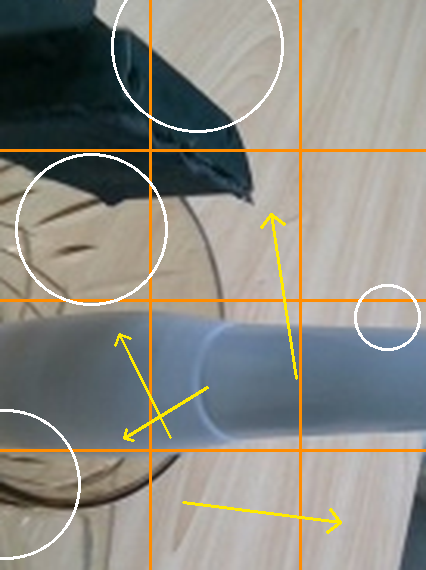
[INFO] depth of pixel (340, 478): 36 cm
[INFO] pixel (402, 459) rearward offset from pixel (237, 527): 11 cm
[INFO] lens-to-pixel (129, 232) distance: 17 cm
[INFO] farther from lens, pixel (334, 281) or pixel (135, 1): pixel (334, 281)
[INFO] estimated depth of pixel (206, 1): 33 cm
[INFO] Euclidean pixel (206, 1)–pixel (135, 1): 5 cm
